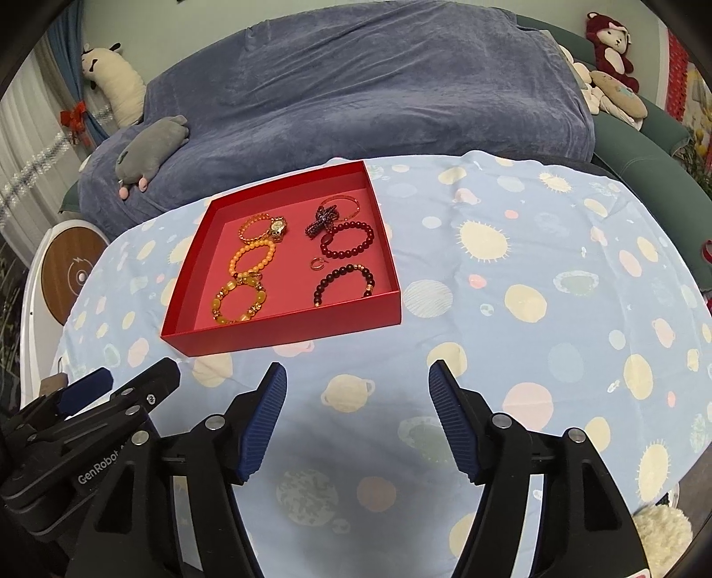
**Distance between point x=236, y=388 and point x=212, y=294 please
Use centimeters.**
Best guess: 13.7 centimetres.

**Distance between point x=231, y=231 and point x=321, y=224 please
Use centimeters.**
Best guess: 15.4 centimetres.

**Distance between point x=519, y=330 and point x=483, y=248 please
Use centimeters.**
Best guess: 10.7 centimetres.

